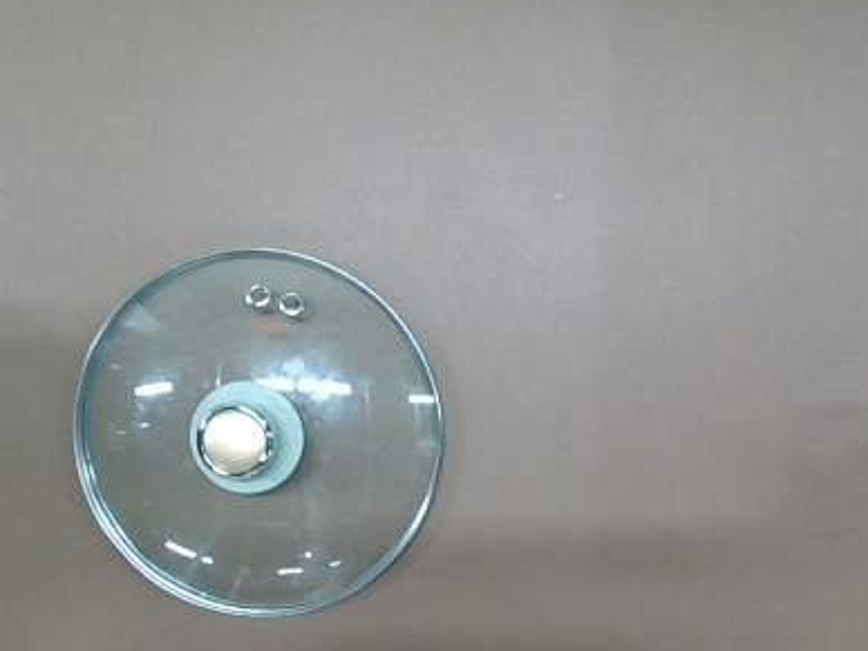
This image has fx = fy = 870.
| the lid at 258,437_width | 237 millimeters. |
